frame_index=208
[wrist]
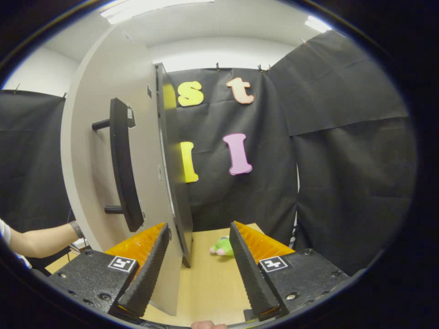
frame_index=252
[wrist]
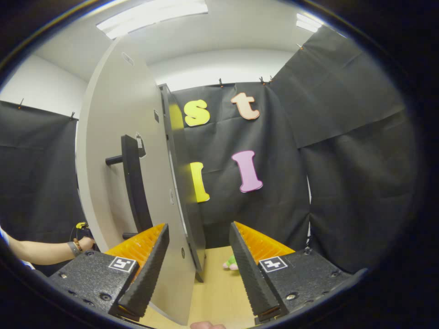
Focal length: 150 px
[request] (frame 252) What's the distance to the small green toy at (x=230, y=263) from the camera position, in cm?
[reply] 47.2 centimetres
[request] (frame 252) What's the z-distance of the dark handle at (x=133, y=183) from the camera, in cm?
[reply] 11.5 centimetres
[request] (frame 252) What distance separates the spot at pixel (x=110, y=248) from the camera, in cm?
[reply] 8.4 centimetres
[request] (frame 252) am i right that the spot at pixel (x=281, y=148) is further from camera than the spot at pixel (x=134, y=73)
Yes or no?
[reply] Yes
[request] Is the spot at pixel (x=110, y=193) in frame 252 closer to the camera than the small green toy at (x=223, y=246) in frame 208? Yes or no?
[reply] Yes
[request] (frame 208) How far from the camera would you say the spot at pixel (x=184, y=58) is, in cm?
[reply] 101.8 centimetres
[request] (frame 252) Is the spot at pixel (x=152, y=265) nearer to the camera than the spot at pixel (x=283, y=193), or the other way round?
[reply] The spot at pixel (x=152, y=265)
